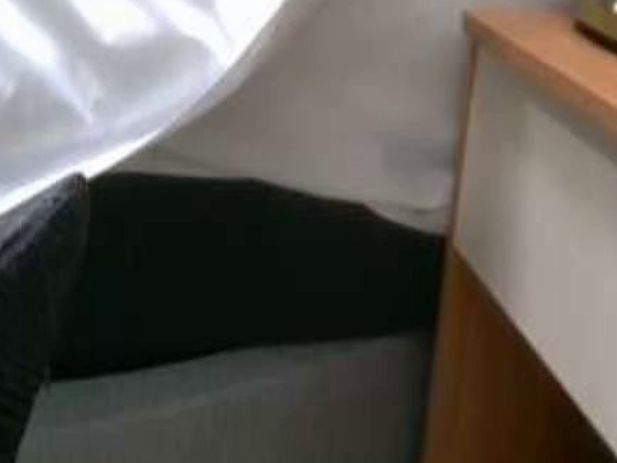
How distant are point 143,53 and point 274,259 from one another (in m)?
0.219

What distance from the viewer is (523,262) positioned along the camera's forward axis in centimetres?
54.7

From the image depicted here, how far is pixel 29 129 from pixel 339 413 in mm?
383

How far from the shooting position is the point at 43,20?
455 mm

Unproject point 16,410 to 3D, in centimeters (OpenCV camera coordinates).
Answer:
(-4.1, 1.9, 9.9)

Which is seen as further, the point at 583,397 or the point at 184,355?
the point at 184,355

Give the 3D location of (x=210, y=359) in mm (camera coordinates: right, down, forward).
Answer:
(-91, 89, 659)

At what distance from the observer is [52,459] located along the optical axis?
613mm

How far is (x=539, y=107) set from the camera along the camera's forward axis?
51.1 cm

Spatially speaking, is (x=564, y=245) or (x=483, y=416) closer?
(x=564, y=245)

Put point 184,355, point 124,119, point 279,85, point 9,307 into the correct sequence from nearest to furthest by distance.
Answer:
point 9,307, point 124,119, point 279,85, point 184,355

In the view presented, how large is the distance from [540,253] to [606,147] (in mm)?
96

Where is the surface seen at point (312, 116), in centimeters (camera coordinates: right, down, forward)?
(0.3, -7.3, 58.1)

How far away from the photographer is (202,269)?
24.03 inches

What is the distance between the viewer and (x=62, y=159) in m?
0.472

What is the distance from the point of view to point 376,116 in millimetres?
606

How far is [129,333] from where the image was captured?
0.618m

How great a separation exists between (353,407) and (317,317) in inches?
3.63

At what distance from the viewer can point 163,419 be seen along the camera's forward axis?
63.8 cm

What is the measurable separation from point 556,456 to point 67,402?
50.5cm

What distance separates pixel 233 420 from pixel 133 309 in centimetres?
13.1

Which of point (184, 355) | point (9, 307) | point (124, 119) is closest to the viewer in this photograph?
point (9, 307)
